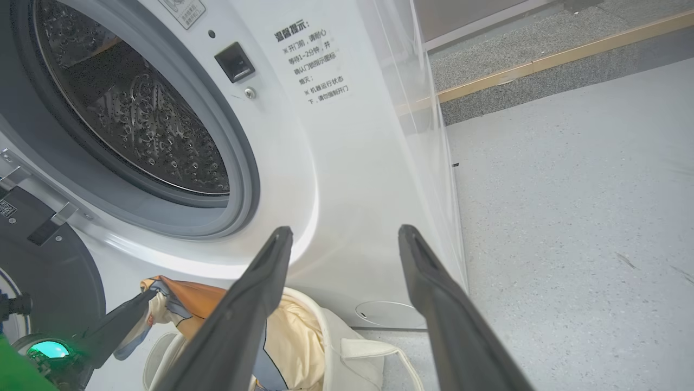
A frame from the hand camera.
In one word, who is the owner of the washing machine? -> Unknown
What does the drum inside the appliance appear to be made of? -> The drum appears to be made of metal.
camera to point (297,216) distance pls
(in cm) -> 31.3cm
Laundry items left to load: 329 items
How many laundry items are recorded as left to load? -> There are 329 items left to load.
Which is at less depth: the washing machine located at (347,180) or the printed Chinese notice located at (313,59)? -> The printed Chinese notice
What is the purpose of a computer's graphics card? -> A graphics card processes and renders the images that are shown on a display.
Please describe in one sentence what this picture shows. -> A gripper's two dark fingers are positioned in front of an open, white front-loading washing machine, with a pale bag or basket holding fabric below it and another gripper holding part of the fabric at the lower left.
